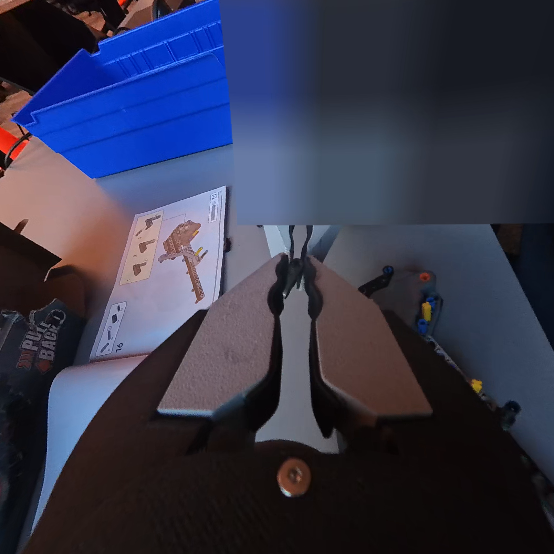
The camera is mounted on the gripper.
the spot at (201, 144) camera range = 391mm.
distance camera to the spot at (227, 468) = 51mm.
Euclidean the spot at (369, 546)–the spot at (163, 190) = 409mm.
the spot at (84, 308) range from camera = 310mm.
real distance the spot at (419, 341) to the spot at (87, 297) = 343mm.
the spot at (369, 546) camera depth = 40mm.
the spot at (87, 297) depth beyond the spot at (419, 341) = 238mm.
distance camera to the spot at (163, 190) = 382mm.
